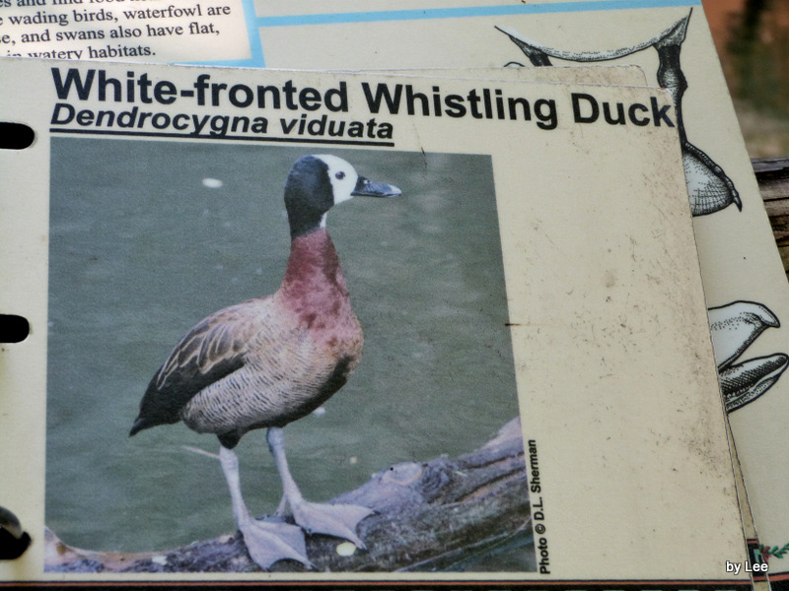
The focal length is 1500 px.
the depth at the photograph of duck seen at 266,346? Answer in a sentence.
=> The camera depth at the photograph of duck seen at 266,346 is 435 millimetres.
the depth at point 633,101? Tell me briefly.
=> The camera depth at point 633,101 is 493 millimetres.
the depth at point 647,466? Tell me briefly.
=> The camera depth at point 647,466 is 438 millimetres.
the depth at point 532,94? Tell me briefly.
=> The camera depth at point 532,94 is 485 millimetres.
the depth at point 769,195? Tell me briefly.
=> The camera depth at point 769,195 is 532 millimetres.
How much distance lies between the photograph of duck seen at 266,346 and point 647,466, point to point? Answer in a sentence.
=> The vector from the photograph of duck seen at 266,346 to point 647,466 has a length of 116 millimetres.
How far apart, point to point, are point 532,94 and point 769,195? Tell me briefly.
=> From point 532,94 to point 769,195 it is 105 millimetres.
